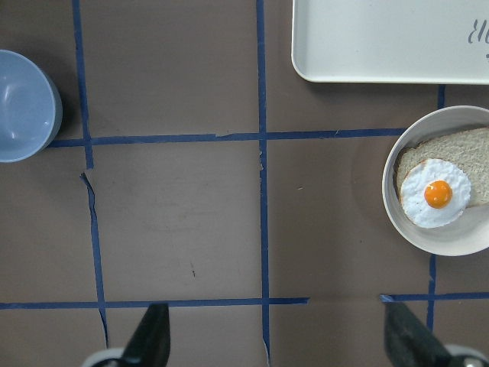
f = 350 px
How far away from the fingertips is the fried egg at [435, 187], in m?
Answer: Approximately 0.381 meters.
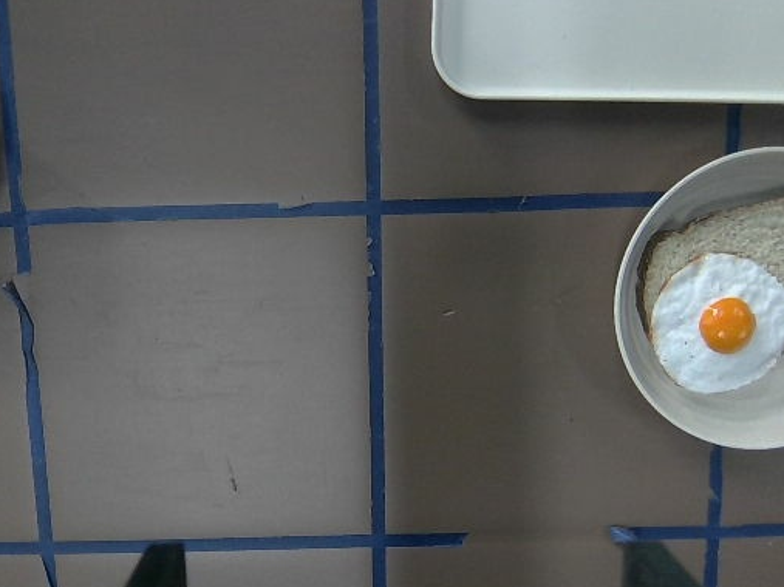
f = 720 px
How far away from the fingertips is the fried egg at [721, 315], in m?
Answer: Approximately 0.380 meters.
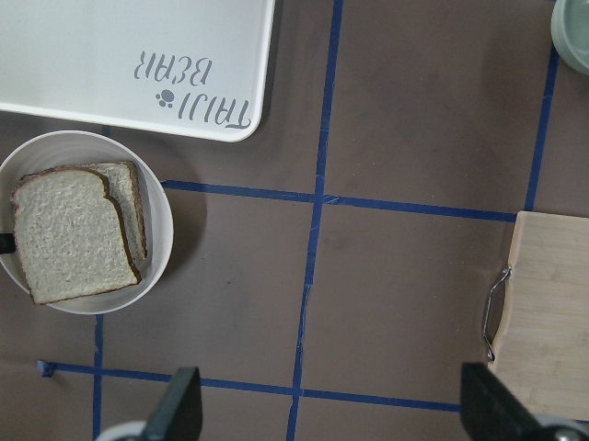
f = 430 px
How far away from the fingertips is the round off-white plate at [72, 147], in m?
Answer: Approximately 0.405 meters.
